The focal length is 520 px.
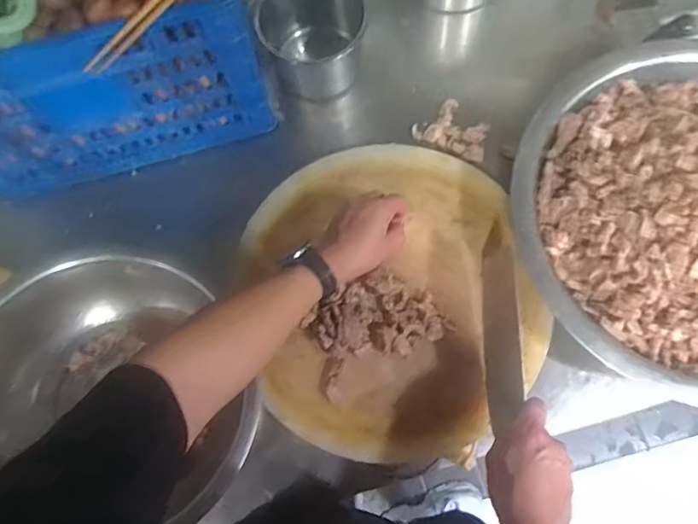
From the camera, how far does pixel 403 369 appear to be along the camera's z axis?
63.8cm

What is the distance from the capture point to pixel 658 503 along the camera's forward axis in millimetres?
1265

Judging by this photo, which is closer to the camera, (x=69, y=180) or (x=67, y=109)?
(x=67, y=109)

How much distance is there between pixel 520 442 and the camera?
49.0 cm

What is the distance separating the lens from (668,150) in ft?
1.882

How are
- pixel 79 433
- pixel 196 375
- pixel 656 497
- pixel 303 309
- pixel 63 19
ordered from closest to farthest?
pixel 79 433, pixel 196 375, pixel 303 309, pixel 63 19, pixel 656 497

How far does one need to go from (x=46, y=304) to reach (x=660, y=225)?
711 millimetres

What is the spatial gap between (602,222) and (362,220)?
272 mm

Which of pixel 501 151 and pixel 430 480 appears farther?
pixel 430 480

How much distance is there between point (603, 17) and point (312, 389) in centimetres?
73.2

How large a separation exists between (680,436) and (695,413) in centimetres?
6.9

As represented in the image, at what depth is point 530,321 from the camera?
0.640 m

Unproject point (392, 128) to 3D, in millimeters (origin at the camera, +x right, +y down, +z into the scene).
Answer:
(69, -210, 812)

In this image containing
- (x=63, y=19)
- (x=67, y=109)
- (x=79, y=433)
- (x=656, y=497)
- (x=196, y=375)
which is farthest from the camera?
(x=656, y=497)

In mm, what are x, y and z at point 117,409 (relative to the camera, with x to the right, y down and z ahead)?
(-183, 116, 408)

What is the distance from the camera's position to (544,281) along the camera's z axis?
1.949 ft

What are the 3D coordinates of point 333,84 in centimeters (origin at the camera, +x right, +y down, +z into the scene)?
(-2.4, -26.8, 77.6)

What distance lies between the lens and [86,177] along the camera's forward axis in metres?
0.750

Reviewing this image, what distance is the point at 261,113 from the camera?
0.747m

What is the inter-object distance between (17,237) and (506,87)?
0.799 metres

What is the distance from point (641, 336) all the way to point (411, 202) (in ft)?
1.065

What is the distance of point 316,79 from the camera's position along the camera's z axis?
76.9cm

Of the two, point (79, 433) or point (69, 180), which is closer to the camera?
point (79, 433)
